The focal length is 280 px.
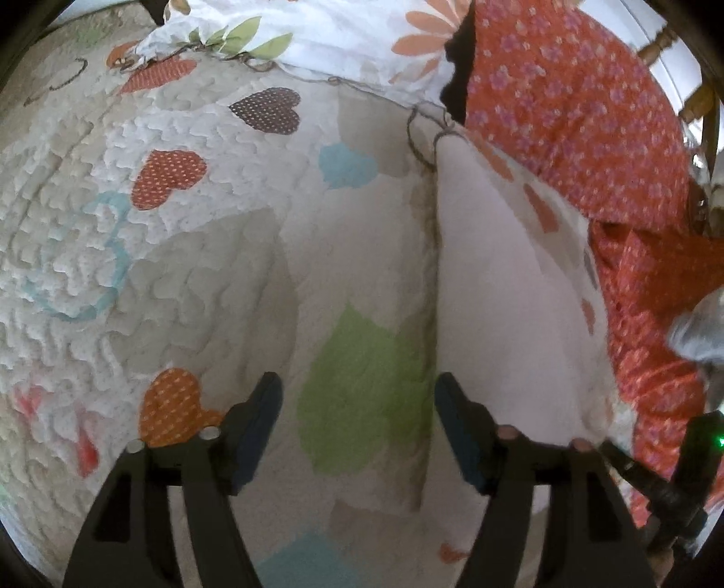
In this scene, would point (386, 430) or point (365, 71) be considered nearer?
point (386, 430)

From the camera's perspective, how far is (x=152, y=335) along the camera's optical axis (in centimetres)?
11.7

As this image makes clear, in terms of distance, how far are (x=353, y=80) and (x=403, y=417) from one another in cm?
34.8

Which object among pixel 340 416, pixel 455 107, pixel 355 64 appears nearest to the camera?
pixel 340 416

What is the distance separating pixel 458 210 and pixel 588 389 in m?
0.310

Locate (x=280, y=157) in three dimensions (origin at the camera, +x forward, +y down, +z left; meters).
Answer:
(0.190, -0.114, 0.061)

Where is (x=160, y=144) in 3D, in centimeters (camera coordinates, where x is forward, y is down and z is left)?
(15.2, -12.6, 15.8)

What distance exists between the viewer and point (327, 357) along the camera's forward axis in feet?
0.492

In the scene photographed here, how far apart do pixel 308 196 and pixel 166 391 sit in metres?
0.155

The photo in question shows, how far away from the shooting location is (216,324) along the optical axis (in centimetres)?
13.4

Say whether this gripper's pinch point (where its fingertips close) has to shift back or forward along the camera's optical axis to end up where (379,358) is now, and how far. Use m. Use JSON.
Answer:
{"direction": "forward", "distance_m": 0.030}

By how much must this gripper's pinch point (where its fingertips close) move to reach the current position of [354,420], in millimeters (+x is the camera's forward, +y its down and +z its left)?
(12, 30, 2)

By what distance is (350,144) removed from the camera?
0.220m

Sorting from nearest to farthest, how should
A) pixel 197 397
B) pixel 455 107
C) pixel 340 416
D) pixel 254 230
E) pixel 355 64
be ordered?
pixel 197 397 → pixel 340 416 → pixel 254 230 → pixel 355 64 → pixel 455 107

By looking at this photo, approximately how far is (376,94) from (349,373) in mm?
313

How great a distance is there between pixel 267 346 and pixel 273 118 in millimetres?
201

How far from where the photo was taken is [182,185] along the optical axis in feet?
0.500

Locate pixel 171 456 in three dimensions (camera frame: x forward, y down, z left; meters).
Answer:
(0.061, 0.047, 0.058)

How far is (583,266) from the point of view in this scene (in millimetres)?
366

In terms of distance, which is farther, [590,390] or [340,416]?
[590,390]

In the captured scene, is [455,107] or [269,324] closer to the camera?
[269,324]

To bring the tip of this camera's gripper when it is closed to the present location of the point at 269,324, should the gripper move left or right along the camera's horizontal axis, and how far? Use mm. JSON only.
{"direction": "left", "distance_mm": 48}

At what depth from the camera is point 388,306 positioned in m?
0.176

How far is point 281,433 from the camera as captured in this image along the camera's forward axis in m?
0.126

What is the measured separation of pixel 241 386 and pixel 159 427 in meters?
0.051

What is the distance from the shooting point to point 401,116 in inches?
10.66

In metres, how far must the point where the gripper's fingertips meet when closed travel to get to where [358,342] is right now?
0.031
